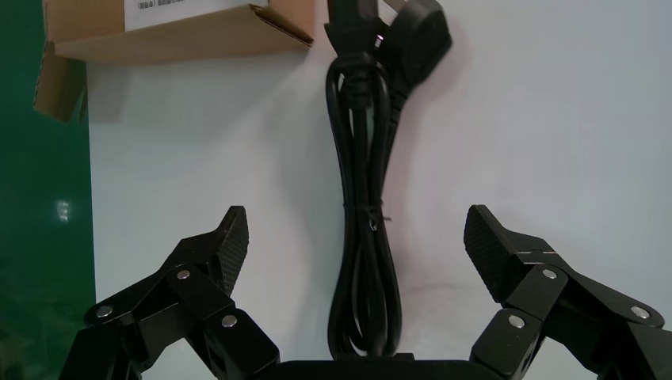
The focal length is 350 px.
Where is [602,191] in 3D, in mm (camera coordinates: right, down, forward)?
(127, -1, 163)

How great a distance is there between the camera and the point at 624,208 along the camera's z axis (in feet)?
0.529

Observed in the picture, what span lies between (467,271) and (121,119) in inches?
11.64

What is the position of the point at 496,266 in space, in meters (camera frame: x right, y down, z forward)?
(0.058, 0.027, 0.126)

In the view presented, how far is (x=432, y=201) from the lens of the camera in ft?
0.644

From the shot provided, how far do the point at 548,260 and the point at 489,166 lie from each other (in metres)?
0.080

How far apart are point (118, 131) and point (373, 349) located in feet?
0.896

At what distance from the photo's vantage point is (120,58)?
0.837 feet

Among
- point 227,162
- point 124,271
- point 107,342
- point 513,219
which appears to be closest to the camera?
point 107,342

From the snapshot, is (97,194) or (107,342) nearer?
(107,342)

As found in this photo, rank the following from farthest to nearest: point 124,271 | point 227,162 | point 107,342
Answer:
point 124,271 → point 227,162 → point 107,342

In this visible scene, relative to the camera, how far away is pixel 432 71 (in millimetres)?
176

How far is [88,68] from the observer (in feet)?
0.981

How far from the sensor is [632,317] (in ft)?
0.287

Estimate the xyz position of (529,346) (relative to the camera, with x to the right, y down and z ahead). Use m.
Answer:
(0.043, 0.034, 0.076)

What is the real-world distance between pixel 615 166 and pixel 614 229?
3.0 centimetres

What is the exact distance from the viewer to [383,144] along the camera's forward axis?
6.64 inches

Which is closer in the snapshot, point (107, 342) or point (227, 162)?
point (107, 342)

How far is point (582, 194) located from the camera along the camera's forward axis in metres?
0.167

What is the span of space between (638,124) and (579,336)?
0.113 m

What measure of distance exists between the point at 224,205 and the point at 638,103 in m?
0.248

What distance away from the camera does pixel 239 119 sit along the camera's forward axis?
0.242 meters

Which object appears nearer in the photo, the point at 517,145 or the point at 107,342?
the point at 107,342
